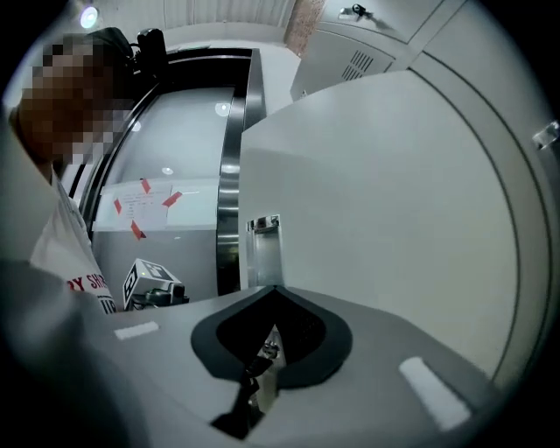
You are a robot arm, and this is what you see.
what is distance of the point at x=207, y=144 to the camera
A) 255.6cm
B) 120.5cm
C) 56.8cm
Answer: C
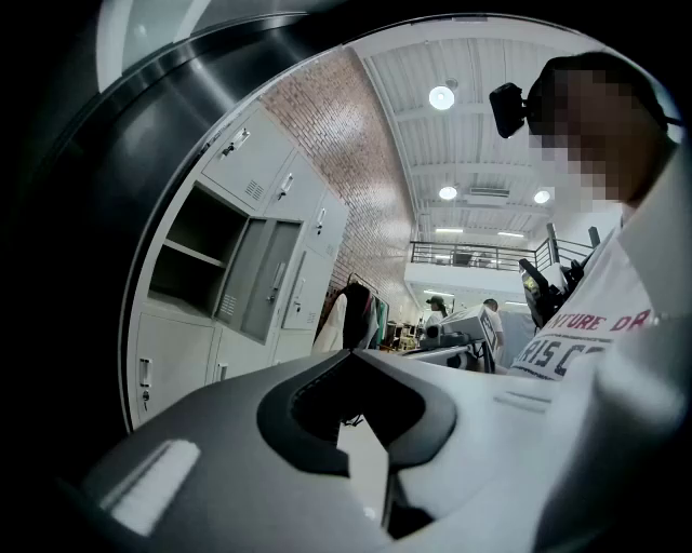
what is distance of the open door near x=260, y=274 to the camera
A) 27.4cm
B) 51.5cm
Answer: B
